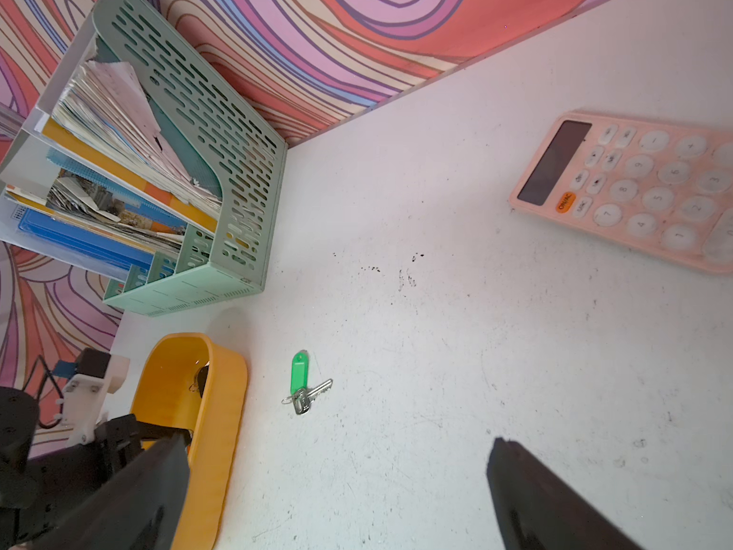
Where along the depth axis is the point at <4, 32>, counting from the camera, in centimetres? 45.1 cm
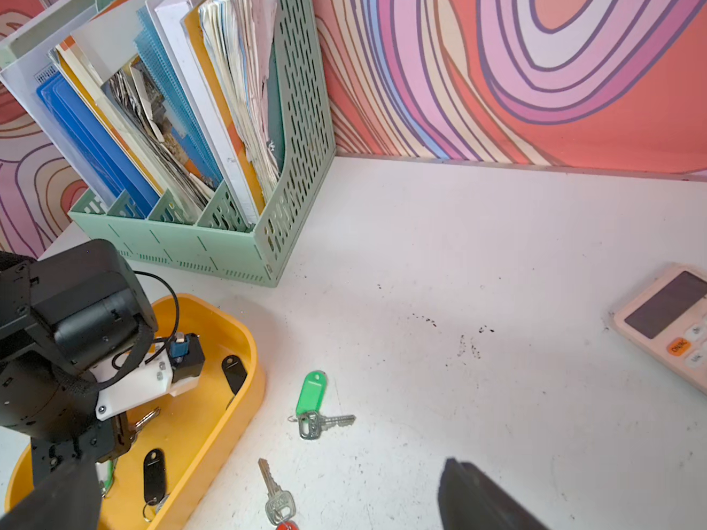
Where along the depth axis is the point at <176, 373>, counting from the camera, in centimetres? 29.2 cm
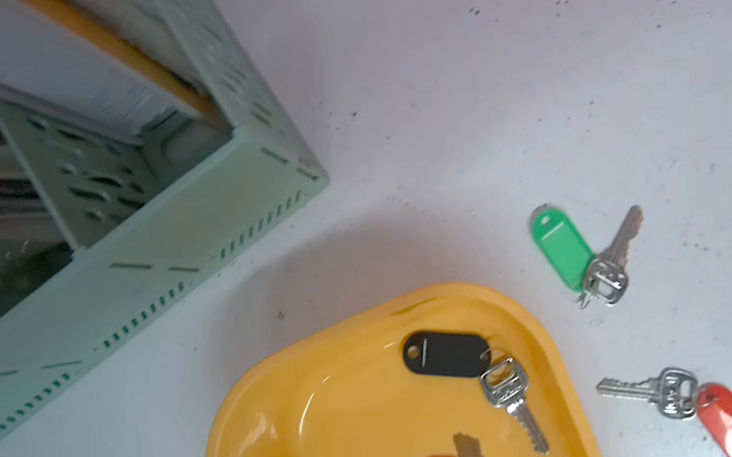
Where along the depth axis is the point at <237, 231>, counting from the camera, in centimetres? 28.0 cm
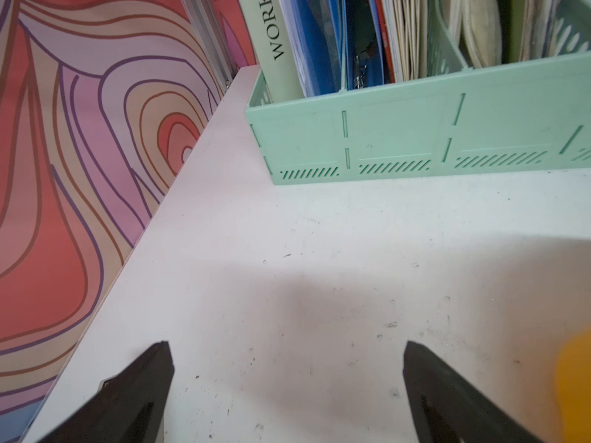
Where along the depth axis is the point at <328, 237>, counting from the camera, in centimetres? 22.7 cm
